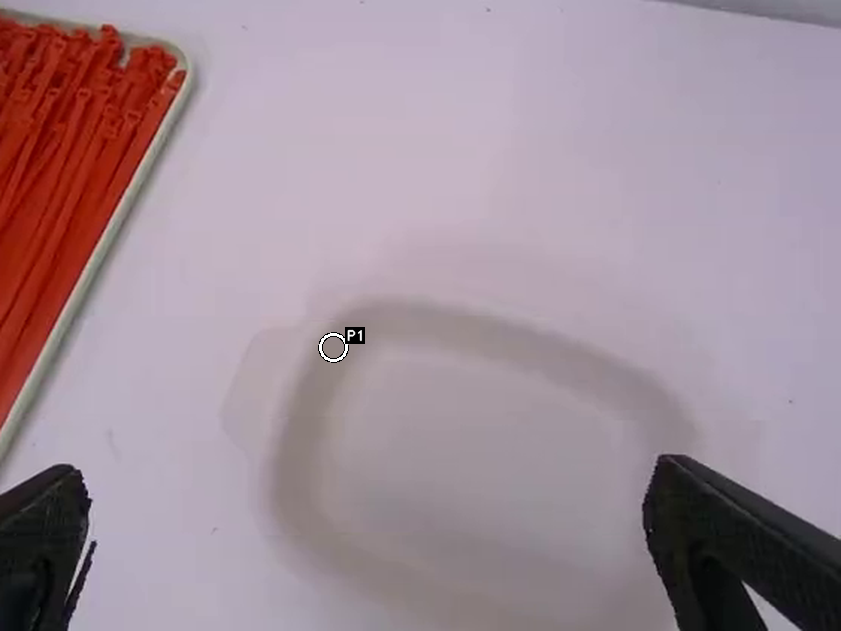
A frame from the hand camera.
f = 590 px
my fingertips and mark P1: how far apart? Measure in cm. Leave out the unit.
22.6

